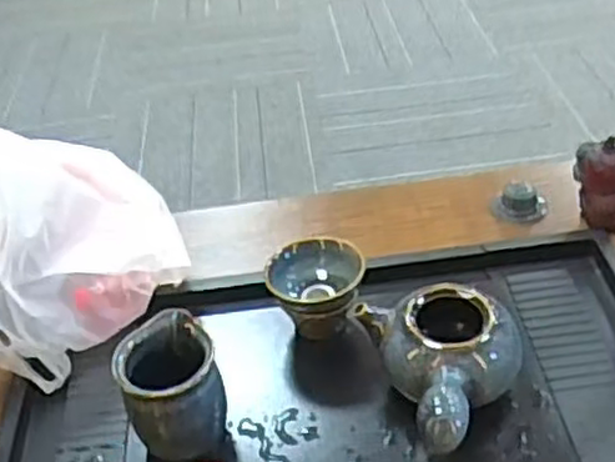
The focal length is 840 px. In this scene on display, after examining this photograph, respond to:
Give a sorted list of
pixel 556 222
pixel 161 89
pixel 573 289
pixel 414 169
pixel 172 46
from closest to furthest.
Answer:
1. pixel 573 289
2. pixel 556 222
3. pixel 414 169
4. pixel 161 89
5. pixel 172 46

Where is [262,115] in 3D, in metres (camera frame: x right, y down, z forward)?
(-0.117, -0.300, 2.182)

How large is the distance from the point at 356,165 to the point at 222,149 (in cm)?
33.1

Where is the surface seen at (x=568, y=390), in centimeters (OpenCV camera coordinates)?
(18.3, 11.2, 59.8)

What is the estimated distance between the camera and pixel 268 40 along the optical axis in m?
2.641

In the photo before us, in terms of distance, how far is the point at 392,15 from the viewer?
269.4 centimetres

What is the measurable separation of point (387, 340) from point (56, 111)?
1862mm

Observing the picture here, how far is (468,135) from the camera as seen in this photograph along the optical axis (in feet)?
6.688

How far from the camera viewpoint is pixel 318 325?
652 millimetres

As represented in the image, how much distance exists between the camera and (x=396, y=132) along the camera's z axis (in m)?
2.067

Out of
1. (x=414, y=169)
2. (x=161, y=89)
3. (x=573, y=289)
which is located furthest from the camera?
(x=161, y=89)

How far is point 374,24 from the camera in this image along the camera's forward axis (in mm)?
2640

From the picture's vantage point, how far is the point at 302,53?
8.237ft

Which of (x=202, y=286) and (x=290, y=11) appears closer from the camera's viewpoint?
(x=202, y=286)

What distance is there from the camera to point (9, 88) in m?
2.421

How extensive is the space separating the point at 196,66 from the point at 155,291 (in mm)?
1890

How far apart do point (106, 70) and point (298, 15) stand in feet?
2.416

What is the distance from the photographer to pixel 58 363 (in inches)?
25.49

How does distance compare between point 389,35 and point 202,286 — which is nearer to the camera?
point 202,286

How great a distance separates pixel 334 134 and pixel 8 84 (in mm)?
1036

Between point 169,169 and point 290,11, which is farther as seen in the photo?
point 290,11

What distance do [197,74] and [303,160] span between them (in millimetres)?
619

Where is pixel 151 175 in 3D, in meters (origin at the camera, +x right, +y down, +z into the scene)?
(-0.362, -0.129, 1.938)
